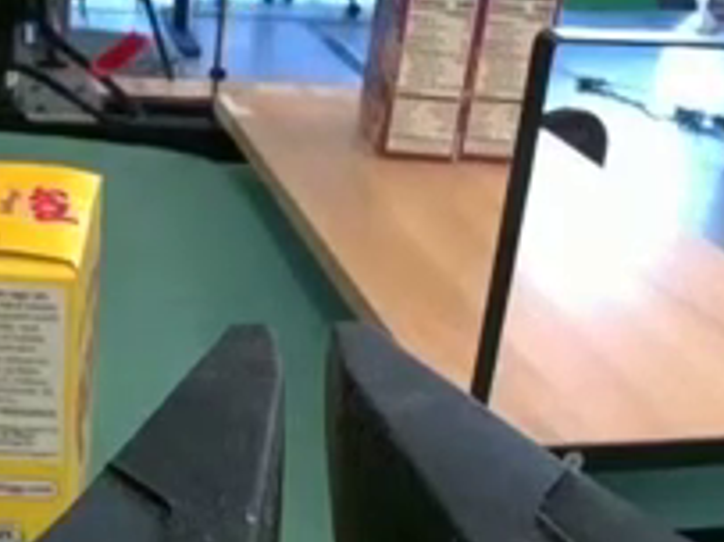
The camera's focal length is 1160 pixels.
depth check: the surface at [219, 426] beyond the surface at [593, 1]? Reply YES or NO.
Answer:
NO
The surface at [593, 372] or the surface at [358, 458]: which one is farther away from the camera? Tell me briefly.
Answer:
The surface at [593, 372], I'd say.
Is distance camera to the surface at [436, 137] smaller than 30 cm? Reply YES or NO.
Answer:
NO
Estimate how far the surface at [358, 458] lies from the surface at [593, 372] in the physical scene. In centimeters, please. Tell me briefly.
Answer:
Around 35.6 cm.
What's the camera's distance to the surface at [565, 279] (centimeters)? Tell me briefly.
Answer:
I'd say 50.5 cm.
